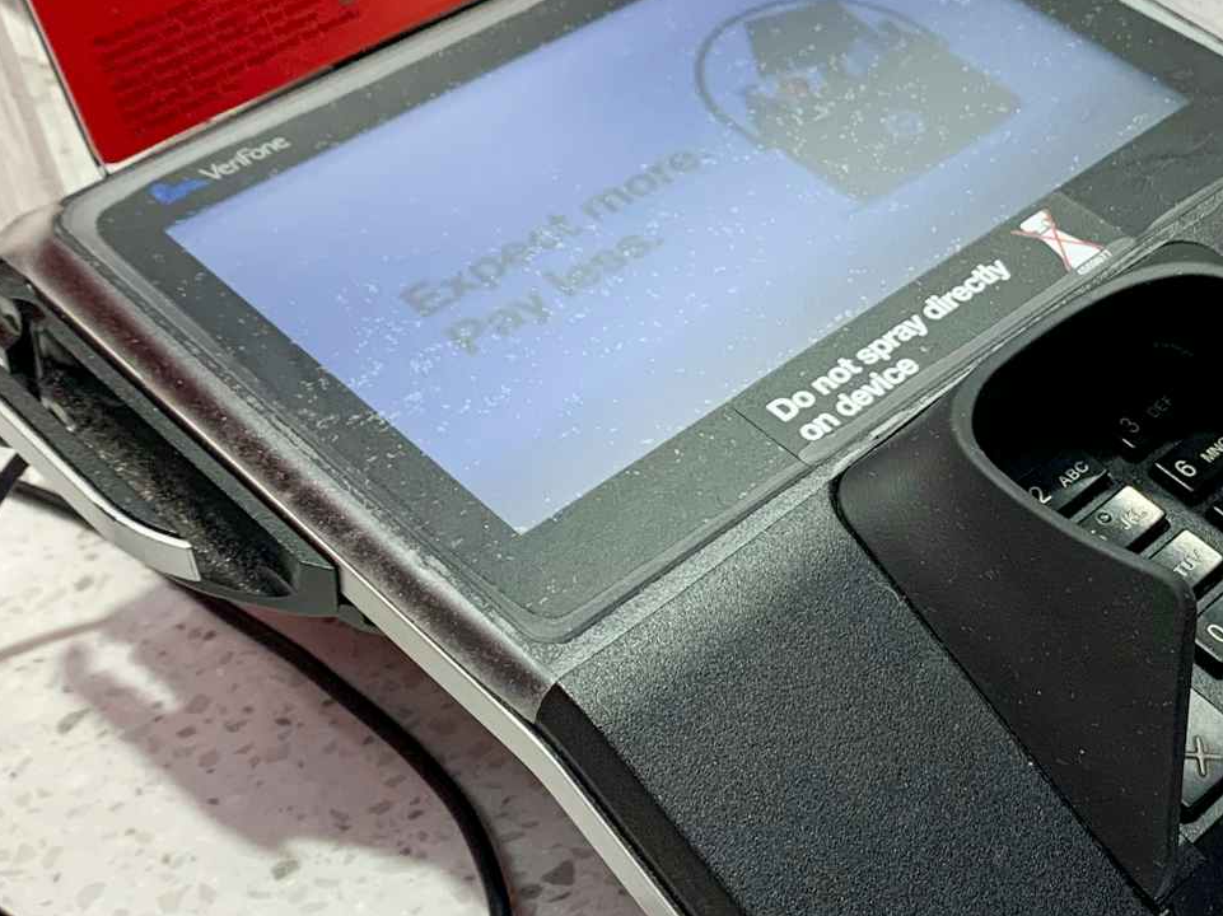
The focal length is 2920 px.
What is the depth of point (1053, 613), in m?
0.387
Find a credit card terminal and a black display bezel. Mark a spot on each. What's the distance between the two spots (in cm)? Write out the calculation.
Credit card terminal: pixel (839, 457), depth ≈ 41.2 cm
Black display bezel: pixel (714, 440), depth ≈ 41.5 cm
Offset in the image plane ≈ 1.8 cm
Depth offset = 41.5 - 41.2 = 0.3 cm
Distance = √(offset in the image plane² + depth offset²) = √(1.8² + 0.3²) = 1.8 cm
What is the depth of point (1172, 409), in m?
0.439
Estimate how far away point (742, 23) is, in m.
0.480
